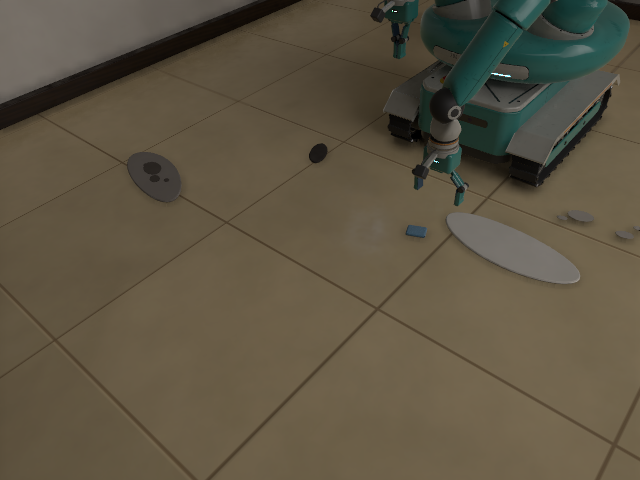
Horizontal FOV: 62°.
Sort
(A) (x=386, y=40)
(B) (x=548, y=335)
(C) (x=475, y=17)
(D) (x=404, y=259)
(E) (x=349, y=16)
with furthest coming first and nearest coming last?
(E) (x=349, y=16), (A) (x=386, y=40), (C) (x=475, y=17), (D) (x=404, y=259), (B) (x=548, y=335)

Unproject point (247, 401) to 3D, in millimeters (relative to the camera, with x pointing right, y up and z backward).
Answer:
(-139, -309, -1021)

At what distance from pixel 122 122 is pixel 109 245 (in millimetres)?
681

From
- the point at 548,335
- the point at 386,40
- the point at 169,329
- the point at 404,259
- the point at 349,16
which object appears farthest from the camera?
the point at 349,16

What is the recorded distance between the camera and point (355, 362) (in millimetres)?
1072

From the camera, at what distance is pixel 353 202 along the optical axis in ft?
4.810

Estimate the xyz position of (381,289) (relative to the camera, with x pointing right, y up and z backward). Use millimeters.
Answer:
(140, -113, -1217)

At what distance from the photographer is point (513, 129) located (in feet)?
4.591

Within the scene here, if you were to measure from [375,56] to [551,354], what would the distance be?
1515 mm

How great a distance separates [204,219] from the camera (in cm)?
145.1

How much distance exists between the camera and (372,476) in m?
0.898

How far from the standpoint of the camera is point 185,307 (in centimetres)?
121.3

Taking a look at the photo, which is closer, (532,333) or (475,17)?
(532,333)

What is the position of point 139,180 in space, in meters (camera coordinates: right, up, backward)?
(-0.540, 0.178, -1.599)

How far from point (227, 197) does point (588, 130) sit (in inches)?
44.15

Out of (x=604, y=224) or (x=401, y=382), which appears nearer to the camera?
(x=401, y=382)

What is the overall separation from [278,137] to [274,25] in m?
1.038

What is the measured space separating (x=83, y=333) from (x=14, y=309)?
8.15 inches

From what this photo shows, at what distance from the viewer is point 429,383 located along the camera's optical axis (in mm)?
1026

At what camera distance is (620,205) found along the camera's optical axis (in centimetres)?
138.6

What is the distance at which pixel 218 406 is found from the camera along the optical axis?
101.7 cm

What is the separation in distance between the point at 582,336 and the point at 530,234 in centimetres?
31.8

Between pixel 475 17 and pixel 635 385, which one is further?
pixel 475 17
